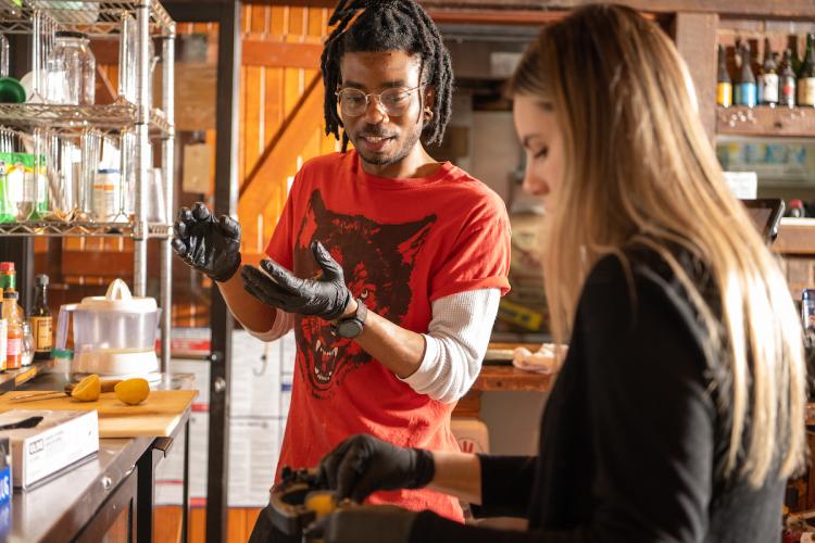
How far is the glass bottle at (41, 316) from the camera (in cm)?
266.2
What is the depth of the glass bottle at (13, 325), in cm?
242.8
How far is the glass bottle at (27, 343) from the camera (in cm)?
254.9
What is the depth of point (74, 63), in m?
2.572
